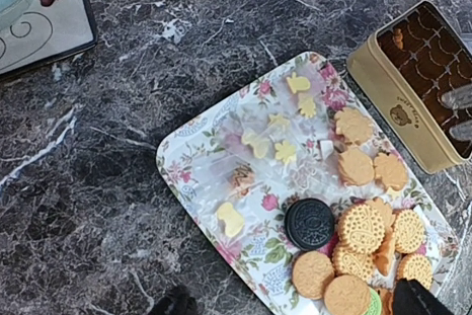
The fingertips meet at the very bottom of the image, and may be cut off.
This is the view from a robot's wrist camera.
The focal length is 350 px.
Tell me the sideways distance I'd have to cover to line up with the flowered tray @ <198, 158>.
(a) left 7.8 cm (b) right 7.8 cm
a

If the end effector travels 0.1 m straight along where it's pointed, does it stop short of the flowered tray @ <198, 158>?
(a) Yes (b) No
a

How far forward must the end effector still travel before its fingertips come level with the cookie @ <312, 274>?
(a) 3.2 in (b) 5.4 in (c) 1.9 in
b

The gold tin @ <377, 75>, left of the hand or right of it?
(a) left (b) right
b

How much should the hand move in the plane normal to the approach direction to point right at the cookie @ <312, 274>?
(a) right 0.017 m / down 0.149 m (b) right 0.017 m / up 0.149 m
a

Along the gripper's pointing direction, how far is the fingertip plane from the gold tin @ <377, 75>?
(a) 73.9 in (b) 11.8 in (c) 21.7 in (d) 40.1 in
b

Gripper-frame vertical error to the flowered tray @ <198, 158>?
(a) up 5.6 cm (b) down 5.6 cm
b

